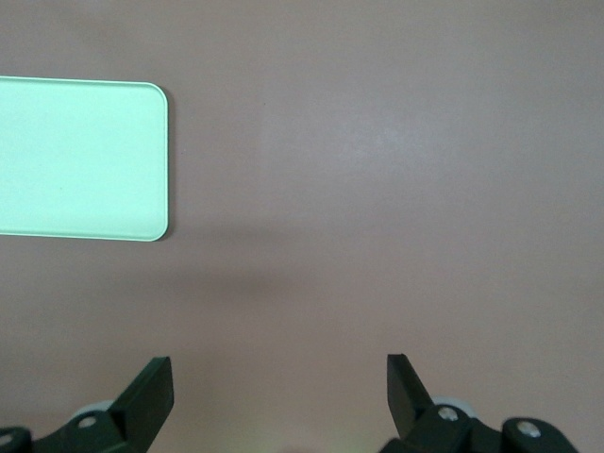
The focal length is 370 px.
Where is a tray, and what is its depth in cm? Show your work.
Position in the image: (85, 142)
Endpoints: (83, 80), (83, 237)
Size in pixels = 237 - 80 = 157 px
Real size ≈ 26.7 cm
Depth = focal length * real size / size in pixels = 370 * 26.7 / 157 = 62.9 cm
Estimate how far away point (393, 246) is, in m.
0.633
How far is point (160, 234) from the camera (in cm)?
63.7
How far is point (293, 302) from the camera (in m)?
0.651
